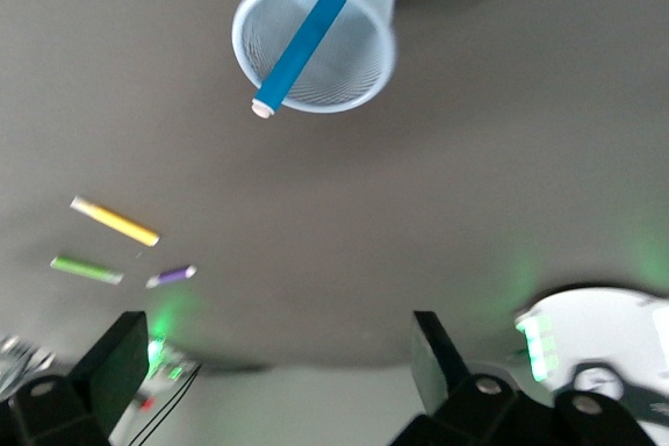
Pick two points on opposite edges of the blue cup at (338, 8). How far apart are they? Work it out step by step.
True size: about 7.6 cm
Edge pixels: (242, 2), (391, 12)
Size in pixels = sqrt((391 - 242)^2 + (12 - 2)^2) = 149 px
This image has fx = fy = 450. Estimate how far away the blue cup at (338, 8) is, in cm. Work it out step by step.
Distance from the camera = focal length * true size / size in pixels = 450 * 7.6 / 149 = 23.0 cm
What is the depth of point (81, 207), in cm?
64.3
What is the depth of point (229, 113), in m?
0.43
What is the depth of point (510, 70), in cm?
33.7
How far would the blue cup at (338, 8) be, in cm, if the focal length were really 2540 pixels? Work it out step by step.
Distance from the camera = focal length * true size / size in pixels = 2540 * 7.6 / 149 = 129.6 cm
